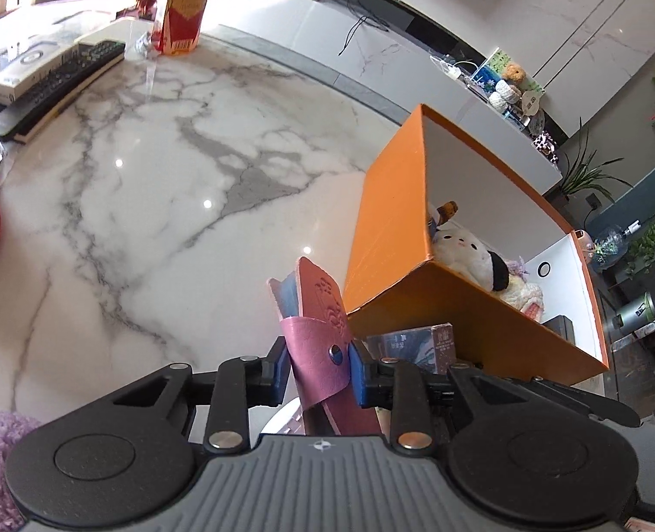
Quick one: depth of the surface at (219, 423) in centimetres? 6.5 centimetres
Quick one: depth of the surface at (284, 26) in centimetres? 127.4 centimetres
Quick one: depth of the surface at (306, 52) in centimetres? 137.7 centimetres
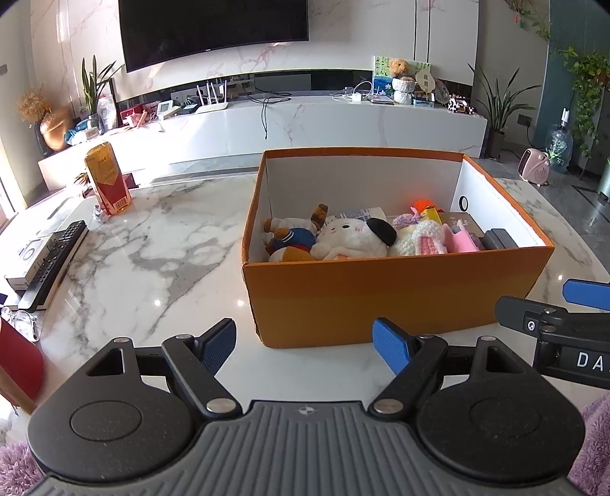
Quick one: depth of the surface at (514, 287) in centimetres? 23.5 centimetres
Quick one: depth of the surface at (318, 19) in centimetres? 129.6 centimetres
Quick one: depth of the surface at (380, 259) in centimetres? 19.6 centimetres
